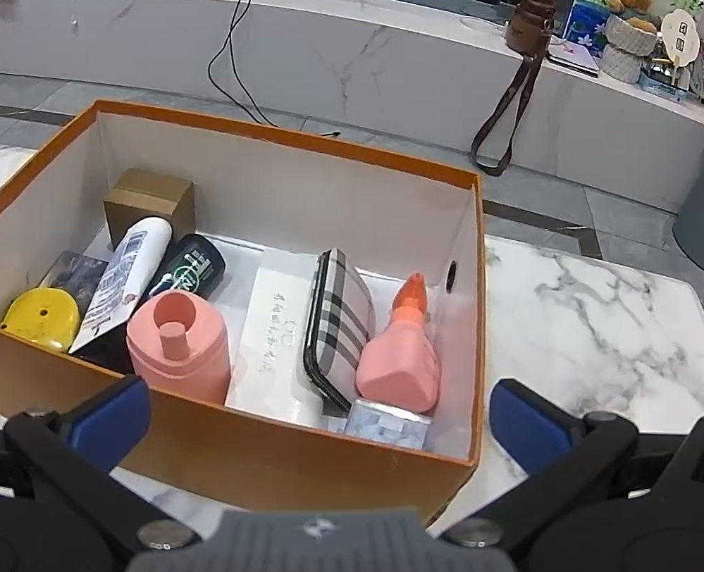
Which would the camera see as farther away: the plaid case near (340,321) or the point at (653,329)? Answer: The point at (653,329)
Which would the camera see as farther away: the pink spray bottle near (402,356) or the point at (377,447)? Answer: The pink spray bottle near (402,356)
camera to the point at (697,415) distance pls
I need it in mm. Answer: About 365mm
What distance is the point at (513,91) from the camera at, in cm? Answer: About 119.3cm
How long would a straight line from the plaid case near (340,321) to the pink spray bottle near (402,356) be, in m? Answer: About 0.044m
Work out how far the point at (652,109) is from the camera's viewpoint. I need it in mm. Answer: About 1142mm
